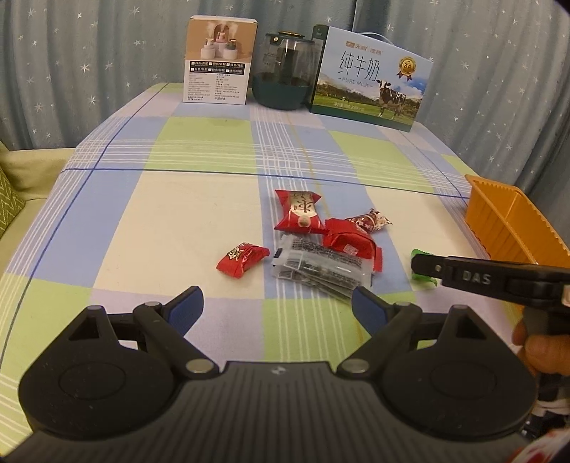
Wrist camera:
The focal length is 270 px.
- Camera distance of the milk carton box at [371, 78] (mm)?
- The depth is 490 millimeters.
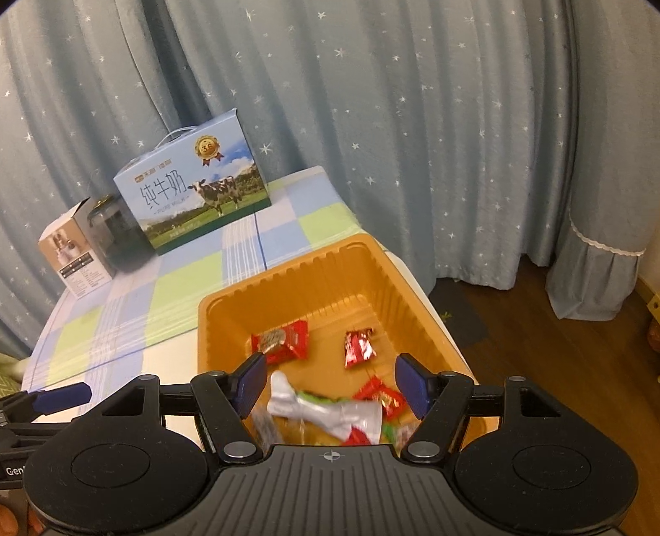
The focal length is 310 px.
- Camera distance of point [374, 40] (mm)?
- The depth is 628 millimeters.
